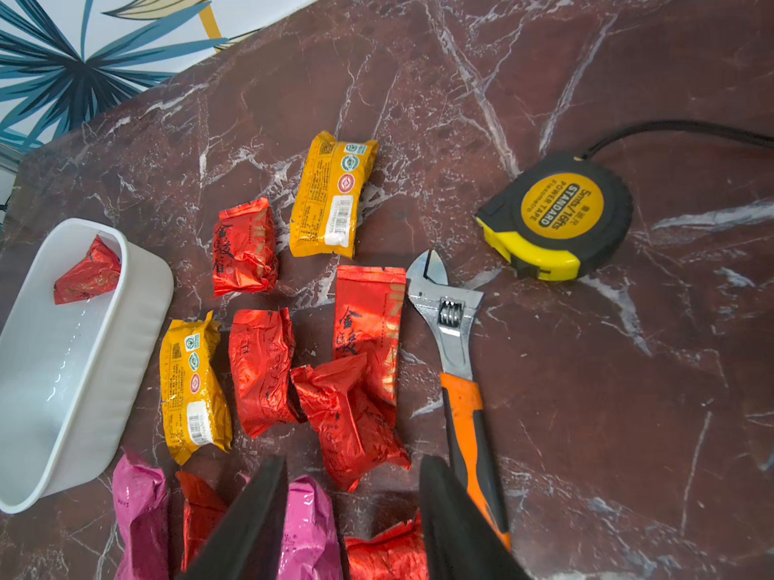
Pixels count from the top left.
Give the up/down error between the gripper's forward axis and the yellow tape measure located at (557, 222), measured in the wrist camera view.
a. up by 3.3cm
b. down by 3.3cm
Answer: a
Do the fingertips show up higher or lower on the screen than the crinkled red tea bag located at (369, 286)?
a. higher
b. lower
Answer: b
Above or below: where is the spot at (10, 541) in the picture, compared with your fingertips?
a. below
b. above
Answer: a
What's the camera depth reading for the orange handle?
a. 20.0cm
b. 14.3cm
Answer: a
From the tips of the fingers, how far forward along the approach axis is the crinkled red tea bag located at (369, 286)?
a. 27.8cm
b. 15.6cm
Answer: b
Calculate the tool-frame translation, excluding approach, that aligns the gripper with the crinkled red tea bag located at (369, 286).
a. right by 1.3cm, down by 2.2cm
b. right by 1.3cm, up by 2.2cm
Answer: a
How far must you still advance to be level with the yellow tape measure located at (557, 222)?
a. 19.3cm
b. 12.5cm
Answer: b
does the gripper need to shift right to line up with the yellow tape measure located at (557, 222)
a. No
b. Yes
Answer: b
